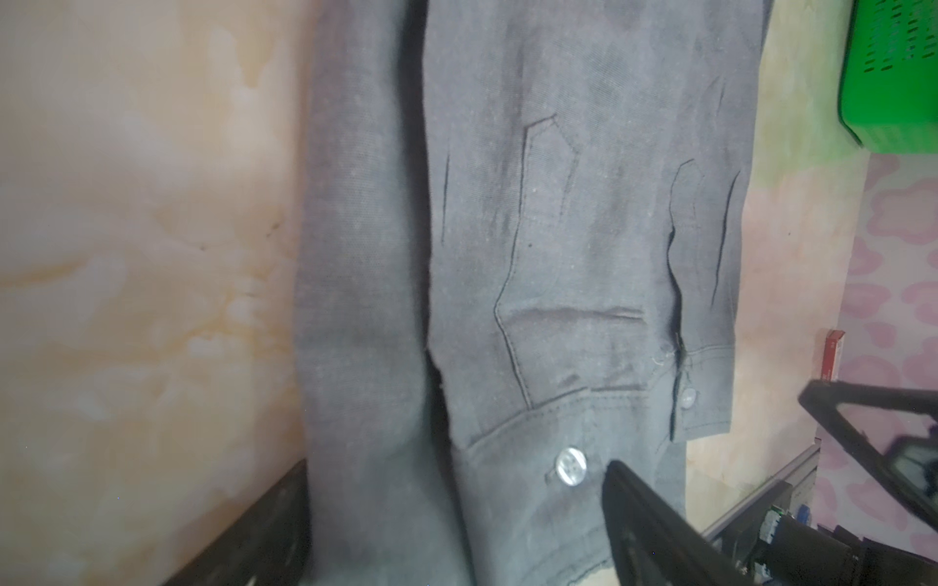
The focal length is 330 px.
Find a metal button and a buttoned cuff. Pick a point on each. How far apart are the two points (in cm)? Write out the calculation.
Metal button: pixel (571, 460), depth ≈ 11.4 cm
Buttoned cuff: pixel (705, 371), depth ≈ 20.1 cm
Offset across the image ≈ 11.3 cm
Depth offset = 20.1 − 11.4 = 8.7 cm
Straight-line distance = √(offset across the image² + depth offset²) = √(11.3² + 8.7²) = 14.3 cm
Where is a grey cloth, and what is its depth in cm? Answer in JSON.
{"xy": [529, 161], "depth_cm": 10.1}
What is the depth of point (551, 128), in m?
0.105
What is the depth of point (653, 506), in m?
0.073
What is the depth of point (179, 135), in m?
0.072
